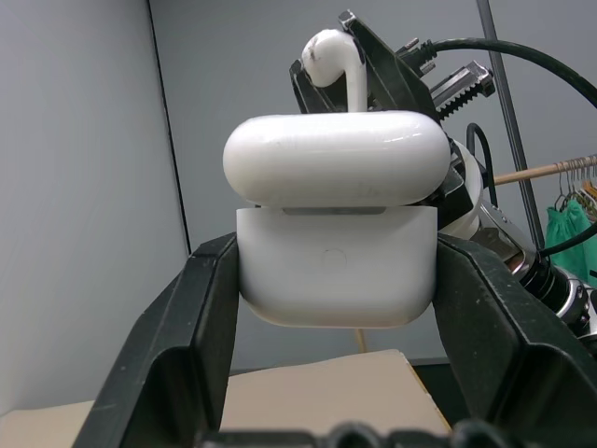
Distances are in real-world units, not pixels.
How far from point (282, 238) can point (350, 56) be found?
0.193 feet

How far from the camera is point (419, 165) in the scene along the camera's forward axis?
77 mm

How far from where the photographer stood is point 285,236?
0.298ft

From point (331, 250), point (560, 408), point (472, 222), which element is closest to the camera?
point (560, 408)

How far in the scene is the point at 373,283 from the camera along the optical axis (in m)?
0.088

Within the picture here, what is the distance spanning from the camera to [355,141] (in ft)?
0.253

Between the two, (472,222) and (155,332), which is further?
(472,222)

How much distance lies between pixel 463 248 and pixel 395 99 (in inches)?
2.75

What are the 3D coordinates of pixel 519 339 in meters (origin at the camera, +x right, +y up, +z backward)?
(0.037, -0.019, -0.060)

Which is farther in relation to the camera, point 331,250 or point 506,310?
point 331,250

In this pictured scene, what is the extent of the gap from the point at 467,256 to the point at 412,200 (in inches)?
0.68

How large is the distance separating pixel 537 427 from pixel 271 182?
0.068 meters

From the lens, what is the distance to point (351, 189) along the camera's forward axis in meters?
0.080

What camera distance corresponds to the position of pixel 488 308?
67 millimetres

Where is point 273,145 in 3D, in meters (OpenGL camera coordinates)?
(-0.005, 0.017, -0.077)

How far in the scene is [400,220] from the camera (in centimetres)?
8.7

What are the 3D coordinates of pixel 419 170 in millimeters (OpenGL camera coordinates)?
(26, 12, -78)

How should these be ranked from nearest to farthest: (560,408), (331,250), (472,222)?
(560,408), (331,250), (472,222)

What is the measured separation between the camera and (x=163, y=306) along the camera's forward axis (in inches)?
2.64

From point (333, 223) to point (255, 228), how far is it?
0.020 meters

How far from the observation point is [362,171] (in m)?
0.077

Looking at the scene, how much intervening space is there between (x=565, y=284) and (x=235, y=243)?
1.004 ft

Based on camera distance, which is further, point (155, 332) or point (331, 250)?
point (331, 250)
